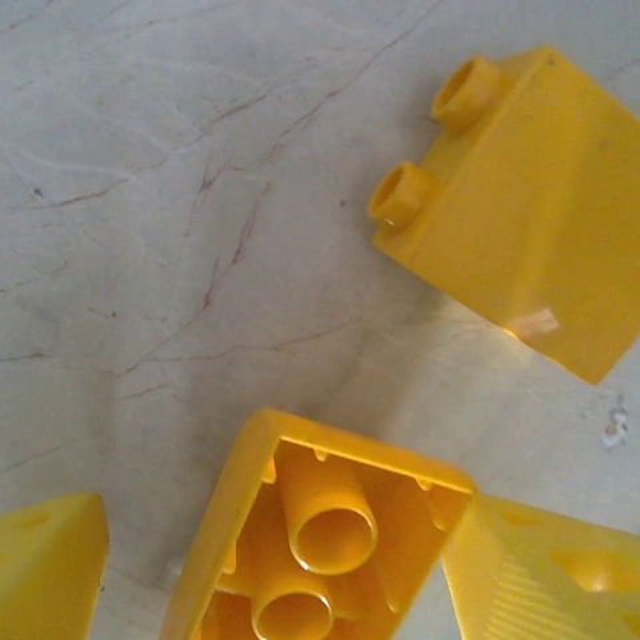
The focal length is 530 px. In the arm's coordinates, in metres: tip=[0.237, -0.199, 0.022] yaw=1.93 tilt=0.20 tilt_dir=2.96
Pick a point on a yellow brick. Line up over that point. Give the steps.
Yellow brick: pixel (311, 527)
Spot straight below the gripper: (274, 519)
Error right in the picture ≈ 0.005 m
Error up in the picture ≈ 0.007 m
Picture right, in the arm's axes = (cos(yaw), sin(yaw)) = (cos(1.93), sin(1.93)) = (-0.352, 0.936)
Picture up, in the arm's axes = (-sin(yaw), cos(yaw)) = (-0.936, -0.352)
Move = error right · picture right + error up · picture up = 0.005 · (-0.352, 0.936) + 0.007 · (-0.936, -0.352) = (-0.008, 0.002) m
Target = tip + move = (0.237, -0.199) + (-0.008, 0.002) = (0.229, -0.197) m
Length of the move = √((-0.008)² + 0.002²) = 0.008 m
Lined up already (within 0.02 m)? 0.008 < 0.02, so yes
